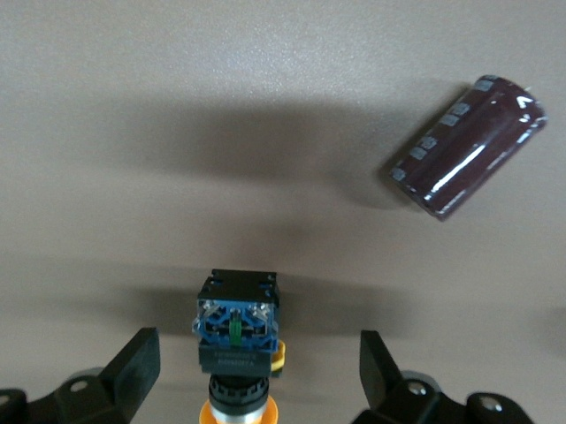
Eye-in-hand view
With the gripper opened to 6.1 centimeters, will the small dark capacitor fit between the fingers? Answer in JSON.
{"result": true}
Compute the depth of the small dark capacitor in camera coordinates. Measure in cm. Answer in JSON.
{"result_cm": 12.2}
